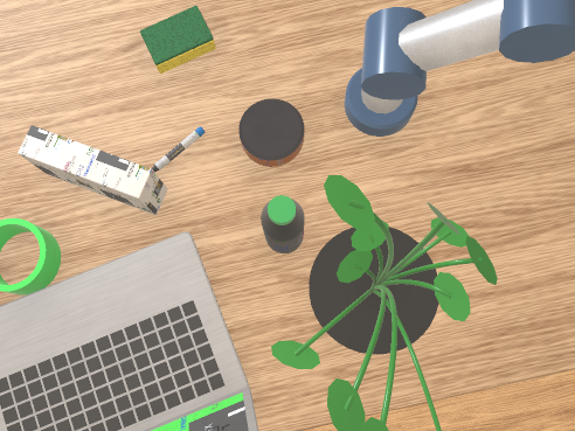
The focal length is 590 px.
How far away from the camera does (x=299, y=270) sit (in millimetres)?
755

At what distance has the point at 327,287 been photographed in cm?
62.7

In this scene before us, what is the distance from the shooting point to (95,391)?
0.714 metres

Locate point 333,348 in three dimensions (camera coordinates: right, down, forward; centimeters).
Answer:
(5.7, 16.5, 73.3)

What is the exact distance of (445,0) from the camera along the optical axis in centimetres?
83.7

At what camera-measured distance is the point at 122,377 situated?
2.352 ft

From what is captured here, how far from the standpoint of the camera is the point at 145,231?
0.769m

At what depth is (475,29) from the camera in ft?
1.891

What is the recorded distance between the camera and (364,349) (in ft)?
2.008

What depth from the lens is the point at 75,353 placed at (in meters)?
0.723

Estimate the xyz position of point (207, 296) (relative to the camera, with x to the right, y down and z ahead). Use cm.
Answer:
(-10.0, 10.1, 73.8)
